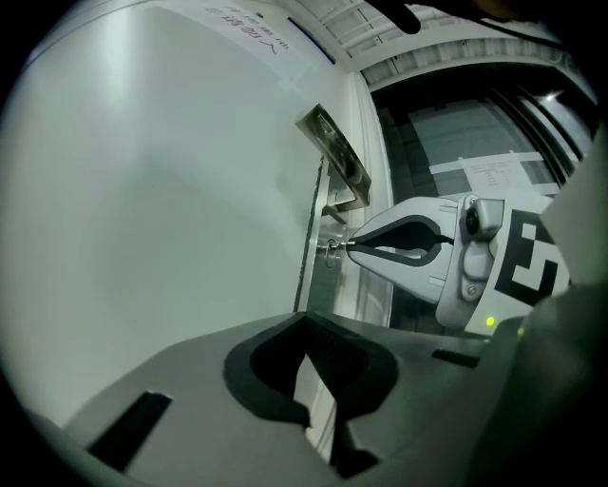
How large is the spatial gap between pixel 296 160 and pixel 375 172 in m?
0.216

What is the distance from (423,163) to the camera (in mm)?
531

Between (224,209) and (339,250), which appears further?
(339,250)

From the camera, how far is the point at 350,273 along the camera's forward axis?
0.209 metres

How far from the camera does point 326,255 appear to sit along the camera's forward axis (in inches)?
7.04

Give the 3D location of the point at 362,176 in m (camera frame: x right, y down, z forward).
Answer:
(0.061, -0.071, 0.138)

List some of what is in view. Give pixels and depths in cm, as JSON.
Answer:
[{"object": "keyhole", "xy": [330, 251], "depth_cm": 18.4}]

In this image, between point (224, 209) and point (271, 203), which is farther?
point (271, 203)

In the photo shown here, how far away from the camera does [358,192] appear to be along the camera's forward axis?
0.500 feet

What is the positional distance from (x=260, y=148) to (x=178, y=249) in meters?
0.120

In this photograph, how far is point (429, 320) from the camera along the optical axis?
1.134 ft

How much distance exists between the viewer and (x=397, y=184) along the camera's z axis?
1.606 ft

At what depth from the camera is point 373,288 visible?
224mm

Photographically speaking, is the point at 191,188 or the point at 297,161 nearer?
the point at 191,188

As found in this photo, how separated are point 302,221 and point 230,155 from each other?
3.98 inches

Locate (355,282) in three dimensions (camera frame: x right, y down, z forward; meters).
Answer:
(0.076, 0.058, 0.204)

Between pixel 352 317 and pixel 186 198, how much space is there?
0.235 metres

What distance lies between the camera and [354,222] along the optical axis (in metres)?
0.229
